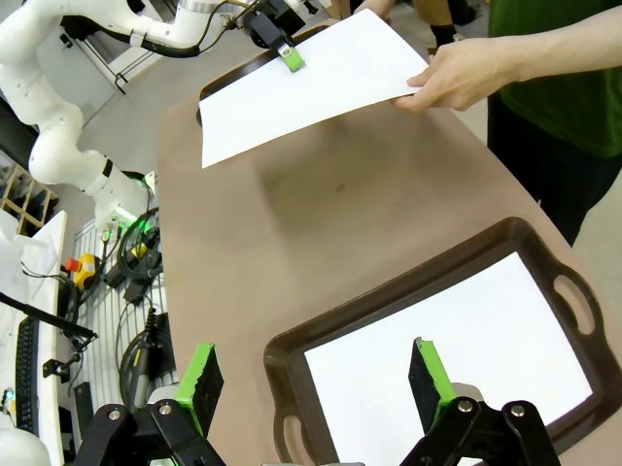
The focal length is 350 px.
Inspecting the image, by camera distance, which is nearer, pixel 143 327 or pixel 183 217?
pixel 183 217

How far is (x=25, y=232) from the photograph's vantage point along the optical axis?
2647mm

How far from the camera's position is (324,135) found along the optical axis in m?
0.636

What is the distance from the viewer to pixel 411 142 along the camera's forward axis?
556 millimetres

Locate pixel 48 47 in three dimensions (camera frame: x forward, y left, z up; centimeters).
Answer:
(303.4, 339.9, 252.8)

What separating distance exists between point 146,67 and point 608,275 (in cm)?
525.8

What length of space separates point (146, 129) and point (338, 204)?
122.12 inches

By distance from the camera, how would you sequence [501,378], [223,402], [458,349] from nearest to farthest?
[501,378] → [458,349] → [223,402]

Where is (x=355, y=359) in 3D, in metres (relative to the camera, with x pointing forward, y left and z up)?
(0.417, -0.053, -0.144)

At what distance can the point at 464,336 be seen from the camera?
382 mm

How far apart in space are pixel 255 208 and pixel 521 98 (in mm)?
527

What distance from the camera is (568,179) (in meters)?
0.564

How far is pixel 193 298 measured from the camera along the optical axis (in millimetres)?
563

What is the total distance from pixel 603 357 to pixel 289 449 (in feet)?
1.284

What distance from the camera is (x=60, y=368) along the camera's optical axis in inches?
29.25

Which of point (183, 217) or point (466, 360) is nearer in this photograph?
point (466, 360)

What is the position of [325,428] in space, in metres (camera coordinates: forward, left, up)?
(0.386, -0.015, -0.225)

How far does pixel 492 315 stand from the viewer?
1.246ft

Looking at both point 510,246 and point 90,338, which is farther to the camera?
point 90,338

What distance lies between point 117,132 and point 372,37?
370.9cm

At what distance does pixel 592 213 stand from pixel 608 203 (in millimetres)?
121

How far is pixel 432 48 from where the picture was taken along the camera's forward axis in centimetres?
201.0

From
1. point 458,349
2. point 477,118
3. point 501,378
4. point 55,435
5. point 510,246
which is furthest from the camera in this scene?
point 477,118
